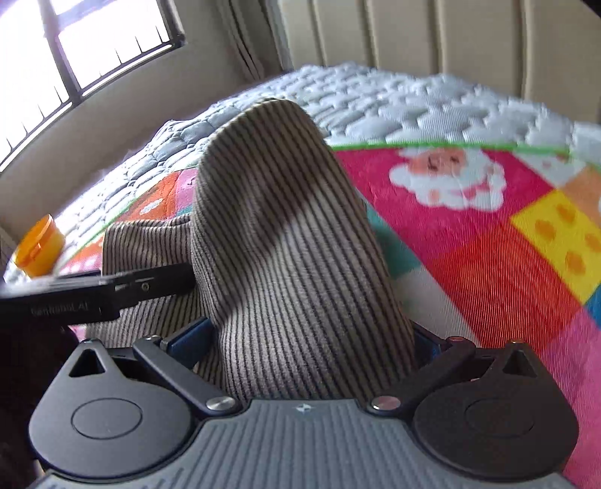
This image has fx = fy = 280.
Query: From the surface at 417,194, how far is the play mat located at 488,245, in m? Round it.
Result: 0.08 m
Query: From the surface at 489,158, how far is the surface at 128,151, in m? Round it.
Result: 1.37 m
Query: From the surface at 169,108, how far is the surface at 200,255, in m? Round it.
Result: 1.53 m
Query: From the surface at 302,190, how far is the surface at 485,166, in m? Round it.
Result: 0.23 m
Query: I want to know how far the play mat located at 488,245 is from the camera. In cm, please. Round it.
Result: 18 cm
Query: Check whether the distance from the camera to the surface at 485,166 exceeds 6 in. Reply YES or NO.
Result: YES
